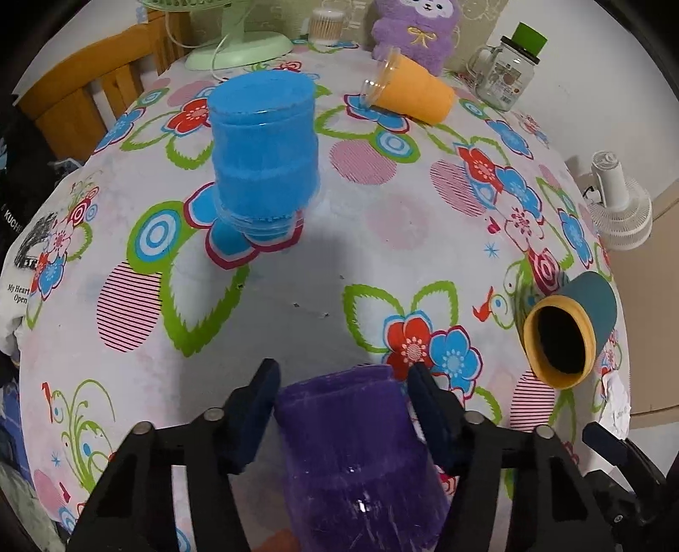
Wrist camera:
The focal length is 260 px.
Query: Given pixel <190, 308> and pixel <372, 169>, return the one farther from the camera.
Result: pixel <372, 169>
Query: Identify the one closer to the camera: pixel <293, 101> or pixel <169, 399>.
Result: pixel <293, 101>
Query: How far into the scene is pixel <448, 195>, counting from the camera?
Result: 19.2 centimetres
Query: How far is pixel <514, 349> from me, looking through this camera?
Result: 15.8 centimetres
Query: In this picture, how far from the camera is pixel <400, 139>?
Result: 20.7 centimetres
